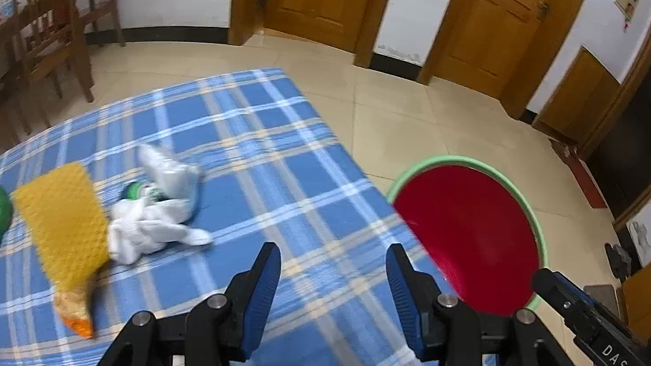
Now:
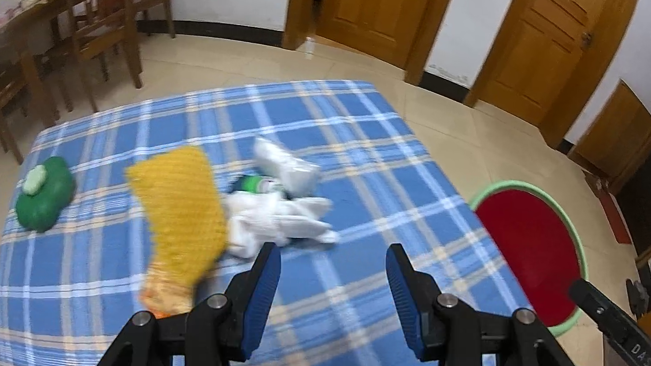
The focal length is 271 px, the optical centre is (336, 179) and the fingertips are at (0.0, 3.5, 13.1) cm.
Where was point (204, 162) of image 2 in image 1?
[86, 176]
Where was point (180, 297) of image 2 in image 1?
[77, 304]
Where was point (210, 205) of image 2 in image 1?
[88, 217]
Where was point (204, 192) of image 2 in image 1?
[82, 205]
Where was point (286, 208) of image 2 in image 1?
[151, 212]
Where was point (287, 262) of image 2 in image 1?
[165, 266]
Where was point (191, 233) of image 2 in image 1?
[68, 245]
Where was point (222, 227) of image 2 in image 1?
[102, 237]
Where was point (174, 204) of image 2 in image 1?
[48, 220]
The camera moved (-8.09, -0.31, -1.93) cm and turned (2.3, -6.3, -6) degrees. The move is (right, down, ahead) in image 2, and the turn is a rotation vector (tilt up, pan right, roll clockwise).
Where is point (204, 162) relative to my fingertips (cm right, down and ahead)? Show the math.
Same point in image 1: (86, 176)
Lens distortion: too large to triangulate
Depth ≈ 17.6 cm
Right of the camera ≈ -9.4 cm
Down from the camera ≈ -1.2 cm
From the fingertips = (right, down, depth) - fingertips = (-9.4, -1.2, 17.6) - (0.0, 3.5, 13.1) = (-9.4, -4.7, 4.5) cm
Between the fingers? no
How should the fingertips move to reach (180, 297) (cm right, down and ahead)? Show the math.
Same point in image 1: (77, 304)
Lens distortion: too large to triangulate
Depth ≈ 14.9 cm
Right of the camera ≈ -10.6 cm
Down from the camera ≈ 8.0 cm
From the fingertips = (right, down, depth) - fingertips = (-10.6, 8.0, 14.9) - (0.0, 3.5, 13.1) = (-10.6, 4.5, 1.8) cm
Between the fingers? no
